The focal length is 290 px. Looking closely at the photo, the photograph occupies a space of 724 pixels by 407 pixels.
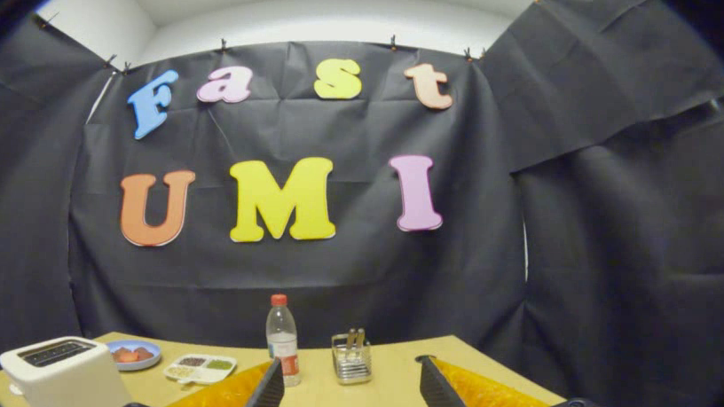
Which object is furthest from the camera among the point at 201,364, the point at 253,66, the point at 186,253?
the point at 253,66

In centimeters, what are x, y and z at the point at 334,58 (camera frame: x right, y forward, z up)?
(-12.1, 112.3, 75.2)

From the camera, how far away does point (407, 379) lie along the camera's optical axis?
1.556ft

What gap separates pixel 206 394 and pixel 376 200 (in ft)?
3.04

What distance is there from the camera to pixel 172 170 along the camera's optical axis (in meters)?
0.89

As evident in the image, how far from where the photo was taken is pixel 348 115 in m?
1.07

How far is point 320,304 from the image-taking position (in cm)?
87.2

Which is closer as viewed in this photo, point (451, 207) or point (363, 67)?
point (451, 207)

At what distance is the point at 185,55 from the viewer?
3.342ft

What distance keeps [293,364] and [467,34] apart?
1908 millimetres

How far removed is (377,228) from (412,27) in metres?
1.28

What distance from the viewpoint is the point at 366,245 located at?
94.7cm

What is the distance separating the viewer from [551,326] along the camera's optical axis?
74.7 centimetres

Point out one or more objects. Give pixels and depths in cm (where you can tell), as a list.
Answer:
- water bottle [282, 341]
- blue plate [134, 354]: 45.4 cm
- white toaster [66, 381]
- wire holder [351, 356]

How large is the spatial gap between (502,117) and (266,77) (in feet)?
3.36

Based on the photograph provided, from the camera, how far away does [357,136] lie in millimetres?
1052

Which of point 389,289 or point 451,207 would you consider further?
point 451,207

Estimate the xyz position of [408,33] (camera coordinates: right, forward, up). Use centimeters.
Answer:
(24.4, 124.3, 105.6)
